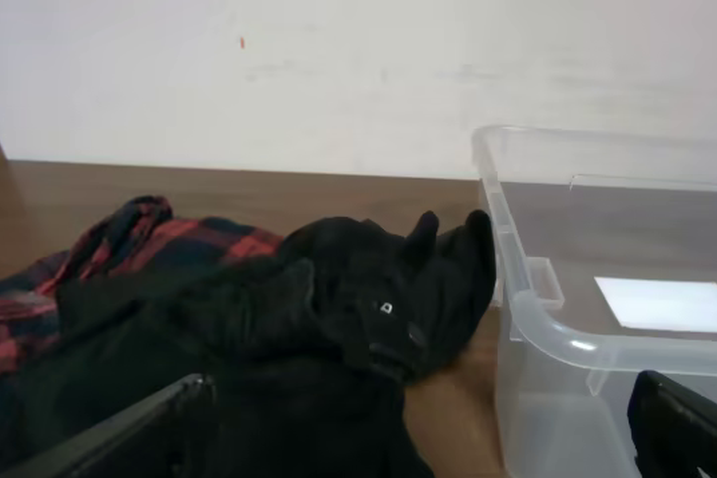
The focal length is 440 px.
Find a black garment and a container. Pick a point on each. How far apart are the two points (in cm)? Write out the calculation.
Black garment: pixel (315, 326), depth ≈ 24.2 cm
Container: pixel (674, 213), depth ≈ 42.5 cm
Difference in the image plane ≈ 32.1 cm
Depth difference = 42.5 - 24.2 = 18.3 cm
Straight-line distance = √(difference in the image plane² + depth difference²) = √(32.1² + 18.3²) = 36.9 cm
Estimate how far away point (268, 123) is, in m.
0.585
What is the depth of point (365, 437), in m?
0.223
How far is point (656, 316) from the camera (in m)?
0.381
